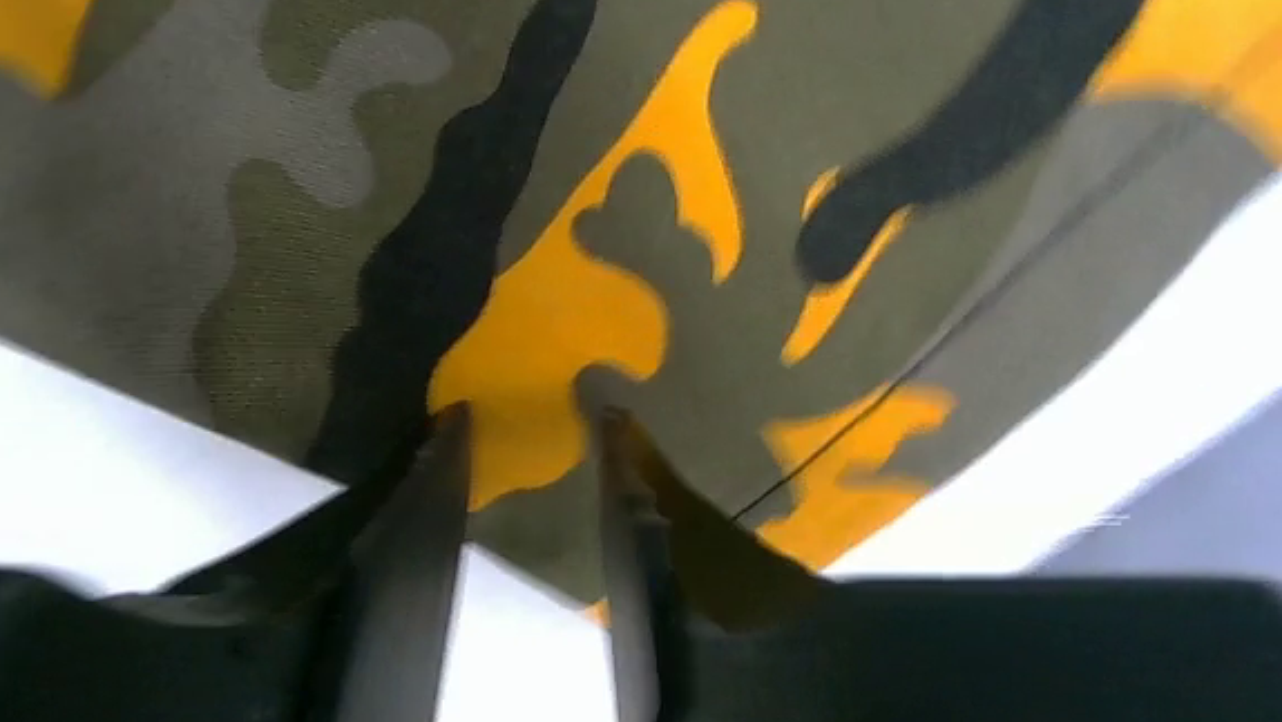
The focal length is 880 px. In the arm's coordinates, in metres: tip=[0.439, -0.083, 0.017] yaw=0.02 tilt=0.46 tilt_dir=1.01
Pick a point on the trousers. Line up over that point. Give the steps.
Trousers: at (590, 48)
Going straight down, the gripper lands at: (527, 415)
Error right in the image ~ 0.009 m
Error up in the image ~ 0.062 m
Image right, in the arm's axes = (cos(yaw), sin(yaw)) = (cos(0.02), sin(0.02)) = (1.000, 0.020)
Image up, in the arm's axes = (-sin(yaw), cos(yaw)) = (-0.020, 1.000)
Move = error right * image right + error up * image up = 0.009 * (1.000, 0.020) + 0.062 * (-0.020, 1.000) = (0.008, 0.062) m
Target = tip + move = (0.439, -0.083) + (0.008, 0.062) = (0.447, -0.021) m
Length of the move = sqrt(0.008**2 + 0.062**2) = 0.063 m
Already lined up (within 0.02 m)? 0.063 >= 0.02, so no
